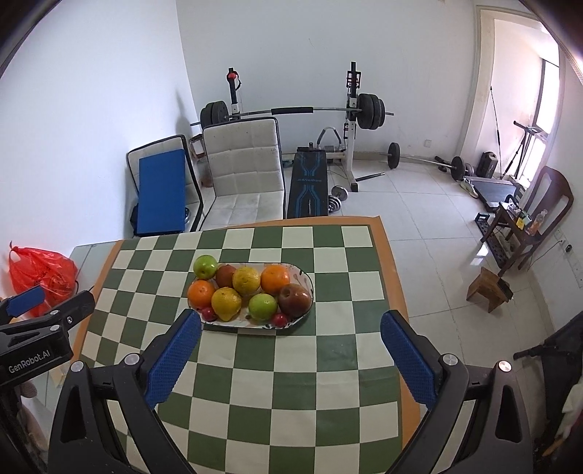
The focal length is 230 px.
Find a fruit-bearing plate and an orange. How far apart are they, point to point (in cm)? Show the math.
Fruit-bearing plate: pixel (241, 319), depth ~ 44.2 cm
Orange: pixel (276, 275), depth ~ 45.6 cm
Offset in the image plane ~ 11.7 cm
Depth offset = 45.6 - 44.2 = 1.4 cm
Straight-line distance = sqrt(offset in the image plane**2 + depth offset**2) = sqrt(11.7**2 + 1.4**2) = 11.8 cm
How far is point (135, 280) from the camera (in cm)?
53.3
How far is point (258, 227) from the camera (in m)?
0.627
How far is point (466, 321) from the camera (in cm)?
104.7
